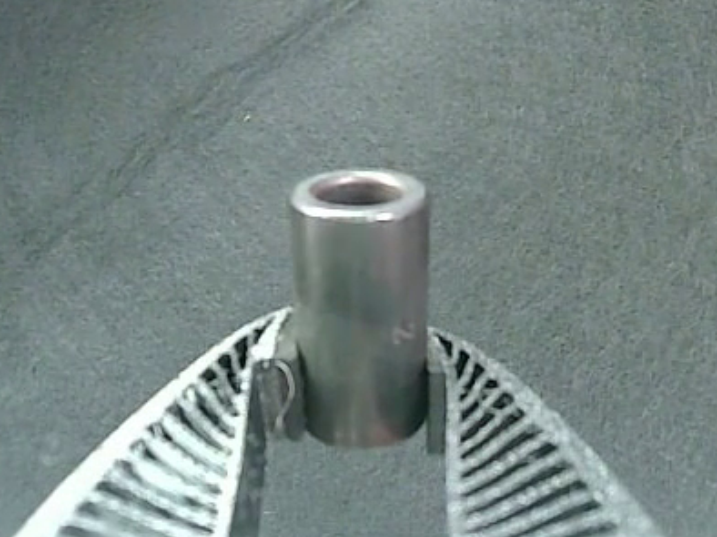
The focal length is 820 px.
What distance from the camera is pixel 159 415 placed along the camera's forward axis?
0.108m

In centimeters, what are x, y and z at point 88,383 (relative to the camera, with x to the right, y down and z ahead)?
(-8.0, 3.4, 24.8)

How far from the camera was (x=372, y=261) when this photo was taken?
11.3 cm

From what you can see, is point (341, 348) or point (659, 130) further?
point (659, 130)

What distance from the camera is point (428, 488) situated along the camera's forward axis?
0.228 m

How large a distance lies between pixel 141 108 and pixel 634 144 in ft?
0.564

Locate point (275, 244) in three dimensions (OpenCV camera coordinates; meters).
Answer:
(-0.026, -0.008, 0.264)

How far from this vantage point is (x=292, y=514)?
0.227 metres

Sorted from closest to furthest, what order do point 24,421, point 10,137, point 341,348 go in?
point 341,348 < point 24,421 < point 10,137

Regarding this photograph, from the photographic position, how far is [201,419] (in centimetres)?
10.8

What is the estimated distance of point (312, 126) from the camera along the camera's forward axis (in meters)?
0.285

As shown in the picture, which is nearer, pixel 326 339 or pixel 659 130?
pixel 326 339

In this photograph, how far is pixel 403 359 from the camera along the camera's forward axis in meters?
0.121

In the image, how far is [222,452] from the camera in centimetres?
10.3

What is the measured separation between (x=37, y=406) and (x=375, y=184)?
0.164 metres

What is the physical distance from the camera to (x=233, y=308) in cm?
25.5

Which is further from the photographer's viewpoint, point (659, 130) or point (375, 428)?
point (659, 130)

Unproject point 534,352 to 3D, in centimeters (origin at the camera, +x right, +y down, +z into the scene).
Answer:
(5.1, 2.4, 24.2)

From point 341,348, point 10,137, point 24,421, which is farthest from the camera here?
point 10,137

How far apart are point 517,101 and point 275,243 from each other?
0.098 m

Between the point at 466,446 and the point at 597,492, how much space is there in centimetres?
1.8

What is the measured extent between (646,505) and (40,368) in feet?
0.578
